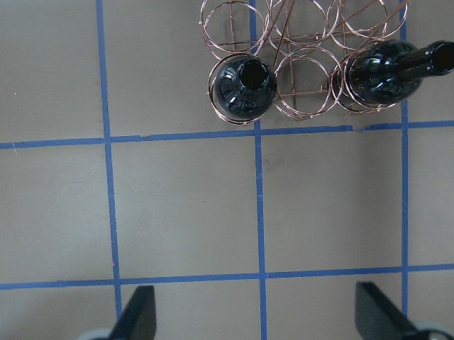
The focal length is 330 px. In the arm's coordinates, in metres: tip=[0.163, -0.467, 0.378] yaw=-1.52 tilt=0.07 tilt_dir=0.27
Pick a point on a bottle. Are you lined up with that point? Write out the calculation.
Bottle: at (245, 81)
Spot straight below the gripper: (240, 200)
Error right in the image ≈ 0.003 m
Error up in the image ≈ 0.130 m
Image right, in the arm's axes = (cos(yaw), sin(yaw)) = (cos(-1.52), sin(-1.52)) = (0.051, -0.999)
Image up, in the arm's axes = (-sin(yaw), cos(yaw)) = (0.999, 0.051)
Move = error right × image right + error up × image up = 0.003 × (0.051, -0.999) + 0.130 × (0.999, 0.051) = (0.130, 0.004) m
New position = tip + move = (0.163, -0.467) + (0.130, 0.004) = (0.293, -0.463) m
Length of the move = √(0.130² + 0.004²) = 0.130 m
Lined up (within 0.02 m)? 0.130 ≥ 0.02, so no
